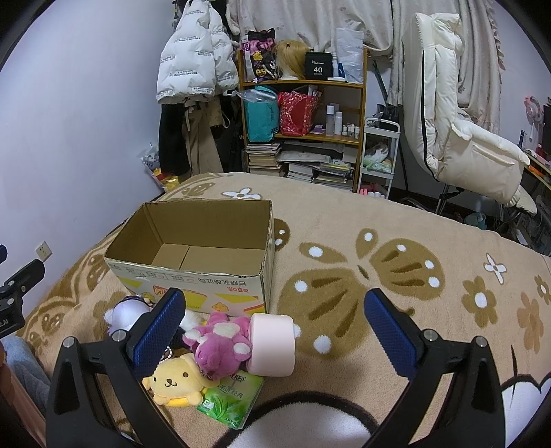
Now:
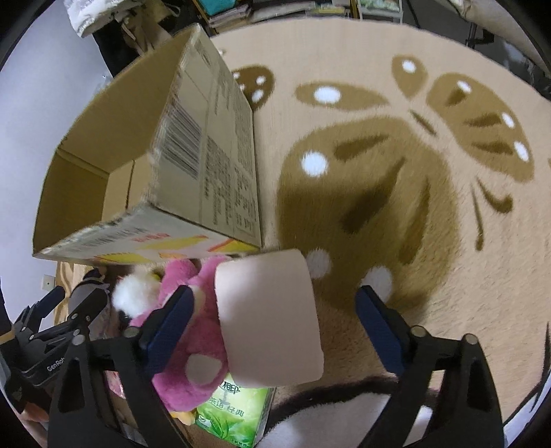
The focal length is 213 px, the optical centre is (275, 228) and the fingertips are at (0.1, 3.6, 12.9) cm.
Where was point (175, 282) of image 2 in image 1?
[220, 320]
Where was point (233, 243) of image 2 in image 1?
[261, 308]
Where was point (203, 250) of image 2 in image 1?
[241, 309]
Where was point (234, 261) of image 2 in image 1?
[262, 314]
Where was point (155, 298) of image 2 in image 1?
[203, 323]
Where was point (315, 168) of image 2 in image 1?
[300, 288]
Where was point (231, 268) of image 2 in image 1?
[262, 315]
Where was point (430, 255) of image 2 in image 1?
[352, 334]
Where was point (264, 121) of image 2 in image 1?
[279, 258]
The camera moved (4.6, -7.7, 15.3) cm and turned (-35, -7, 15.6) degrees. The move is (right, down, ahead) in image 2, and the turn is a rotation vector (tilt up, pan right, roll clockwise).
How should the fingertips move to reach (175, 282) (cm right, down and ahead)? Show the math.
Match in image 1: (220, 320)
Lens distortion: too large to triangulate
Depth ≈ 13.9 cm
Right of the camera ≈ -7.3 cm
Down from the camera ≈ 3.9 cm
From the fingertips = (right, down, depth) - fingertips = (-7.3, 3.9, 13.9) - (0.1, 3.6, 12.9) = (-7.4, 0.3, 1.0) cm
Between the fingers? no
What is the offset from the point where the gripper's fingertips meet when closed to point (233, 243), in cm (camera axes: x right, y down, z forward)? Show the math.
Match in image 1: (261, 308)
Lens distortion: too large to triangulate
Depth ≈ 12.5 cm
Right of the camera = (x - centre x) * depth / focal length = (233 - 275) * 12.5 / 213 = -2.5 cm
Down from the camera = (y - centre y) * depth / focal length = (243 - 228) * 12.5 / 213 = 0.9 cm
From the fingertips = (right, down, depth) - fingertips = (-2.5, 0.9, 12.5) - (0.1, 3.6, 12.9) = (-2.6, -2.7, -0.4) cm
Between the fingers? no
